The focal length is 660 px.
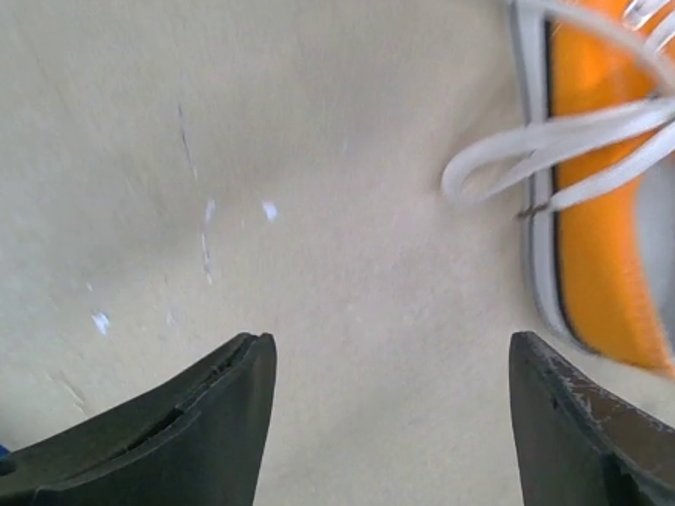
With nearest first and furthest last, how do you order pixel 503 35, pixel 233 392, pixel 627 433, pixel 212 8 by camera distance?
pixel 627 433
pixel 233 392
pixel 212 8
pixel 503 35

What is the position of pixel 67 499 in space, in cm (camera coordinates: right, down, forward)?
(-2.5, 2.3, 6.5)

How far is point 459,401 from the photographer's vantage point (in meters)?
0.284

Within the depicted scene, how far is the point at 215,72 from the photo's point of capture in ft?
0.786

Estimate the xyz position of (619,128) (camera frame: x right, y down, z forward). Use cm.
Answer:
(9.8, -4.3, 21.4)

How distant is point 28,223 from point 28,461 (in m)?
0.173

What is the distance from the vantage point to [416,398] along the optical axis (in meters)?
0.279

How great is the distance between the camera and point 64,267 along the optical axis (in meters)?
0.241

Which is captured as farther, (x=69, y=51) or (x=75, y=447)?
(x=69, y=51)

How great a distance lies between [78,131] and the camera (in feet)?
0.767

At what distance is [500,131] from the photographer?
267 mm

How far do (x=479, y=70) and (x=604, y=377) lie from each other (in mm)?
155

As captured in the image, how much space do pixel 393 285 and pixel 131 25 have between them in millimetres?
135

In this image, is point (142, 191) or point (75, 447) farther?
point (142, 191)

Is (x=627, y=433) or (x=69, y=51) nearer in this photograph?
(x=627, y=433)

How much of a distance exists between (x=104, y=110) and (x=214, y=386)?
0.511 ft

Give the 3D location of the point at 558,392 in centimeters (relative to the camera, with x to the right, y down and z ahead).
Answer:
(3.5, 2.2, 10.1)

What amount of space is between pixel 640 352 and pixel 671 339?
0.013 metres

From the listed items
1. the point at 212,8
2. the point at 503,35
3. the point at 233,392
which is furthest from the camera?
the point at 503,35

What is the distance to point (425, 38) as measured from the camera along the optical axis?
25.3cm

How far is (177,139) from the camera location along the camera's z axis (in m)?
0.241

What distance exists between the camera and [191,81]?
9.39 inches

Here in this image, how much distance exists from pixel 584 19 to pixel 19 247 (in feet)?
0.697
